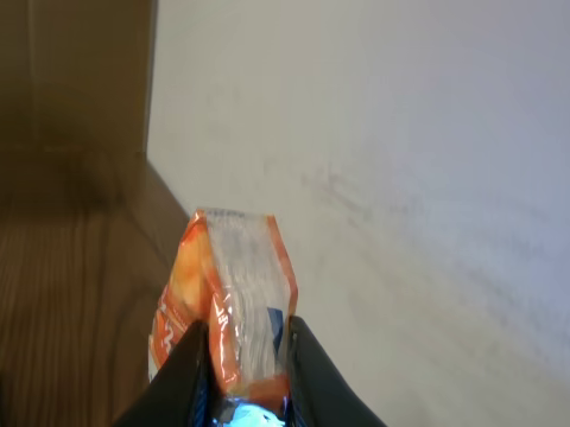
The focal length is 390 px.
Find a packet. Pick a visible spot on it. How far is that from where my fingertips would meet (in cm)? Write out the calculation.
Where the fingertips would meet: pixel (240, 352), depth ≈ 9.5 cm
Packet: pixel (229, 290), depth ≈ 8.6 cm
Ahead = object depth − fingertip depth = 8.6 − 9.5 = -0.9 cm
Right of the fingertips ≈ -0.2 cm
Down from the fingertips ≈ -1.7 cm
Straight-line distance = √(ahead² + right² + down²) = √((-0.9)² + (-0.2)² + (-1.7)²) = 1.9 cm
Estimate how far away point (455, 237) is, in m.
0.194
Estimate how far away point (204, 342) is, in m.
0.080
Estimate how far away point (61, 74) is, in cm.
74.1
